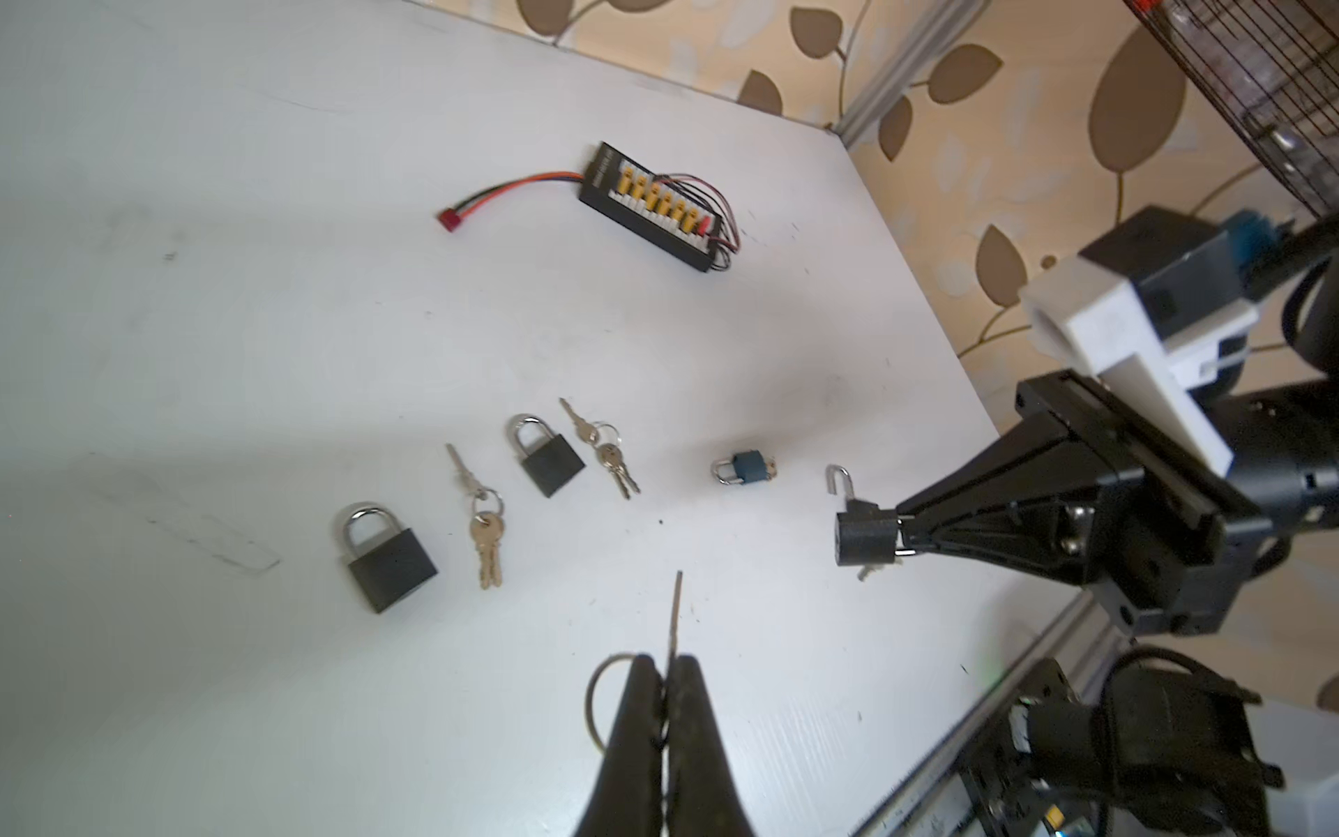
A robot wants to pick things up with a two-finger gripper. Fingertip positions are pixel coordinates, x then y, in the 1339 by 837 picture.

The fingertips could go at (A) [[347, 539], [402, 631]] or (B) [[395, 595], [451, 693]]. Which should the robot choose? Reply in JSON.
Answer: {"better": "A", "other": "finger_hits_object"}

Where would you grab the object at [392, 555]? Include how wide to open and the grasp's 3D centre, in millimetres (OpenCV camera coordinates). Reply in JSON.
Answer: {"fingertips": [[339, 608], [443, 541]], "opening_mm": 54, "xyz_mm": [-145, 76, 247]}

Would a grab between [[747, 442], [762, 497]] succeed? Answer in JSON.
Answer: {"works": true}

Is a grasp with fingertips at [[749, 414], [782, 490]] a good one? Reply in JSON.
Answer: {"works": false, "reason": "slips"}

